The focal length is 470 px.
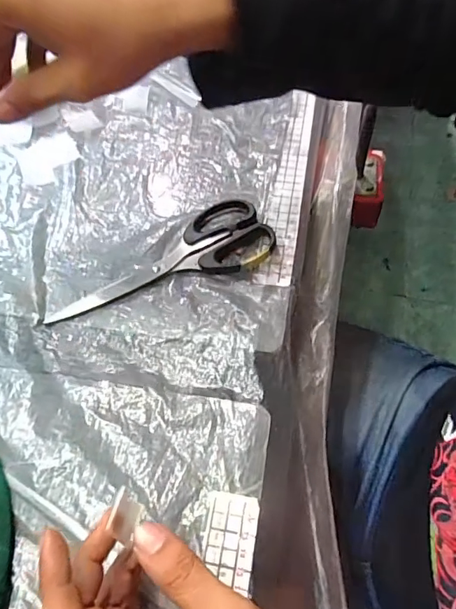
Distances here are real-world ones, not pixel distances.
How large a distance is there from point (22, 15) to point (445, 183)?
1646mm

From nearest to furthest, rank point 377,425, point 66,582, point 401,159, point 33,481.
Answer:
point 66,582 < point 33,481 < point 377,425 < point 401,159

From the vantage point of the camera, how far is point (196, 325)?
0.378 meters

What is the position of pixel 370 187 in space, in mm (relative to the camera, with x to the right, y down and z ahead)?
(145, -119, 478)

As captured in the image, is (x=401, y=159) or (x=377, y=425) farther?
(x=401, y=159)

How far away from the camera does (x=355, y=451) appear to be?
507 mm

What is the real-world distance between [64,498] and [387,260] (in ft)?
4.325

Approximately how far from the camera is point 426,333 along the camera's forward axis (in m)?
1.323

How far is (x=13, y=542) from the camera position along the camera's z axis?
301mm

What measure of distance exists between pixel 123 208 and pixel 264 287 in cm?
16.4

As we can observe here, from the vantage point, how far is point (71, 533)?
0.305 metres

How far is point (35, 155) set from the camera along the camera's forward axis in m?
0.495

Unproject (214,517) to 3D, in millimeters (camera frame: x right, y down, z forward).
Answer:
(-9, 139, 307)

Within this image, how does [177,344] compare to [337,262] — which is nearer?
[177,344]

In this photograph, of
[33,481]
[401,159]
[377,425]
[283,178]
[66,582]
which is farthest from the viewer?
[401,159]

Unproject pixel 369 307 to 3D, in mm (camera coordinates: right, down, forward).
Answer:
(415, 9, 1375)

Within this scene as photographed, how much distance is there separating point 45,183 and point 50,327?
173 mm

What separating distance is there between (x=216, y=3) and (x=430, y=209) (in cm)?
159.0

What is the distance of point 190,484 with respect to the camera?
12.50 inches

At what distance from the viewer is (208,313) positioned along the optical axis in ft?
1.258

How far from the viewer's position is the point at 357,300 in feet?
4.548

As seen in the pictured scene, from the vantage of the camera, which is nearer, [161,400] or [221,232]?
[161,400]

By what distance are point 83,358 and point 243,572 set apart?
0.624ft
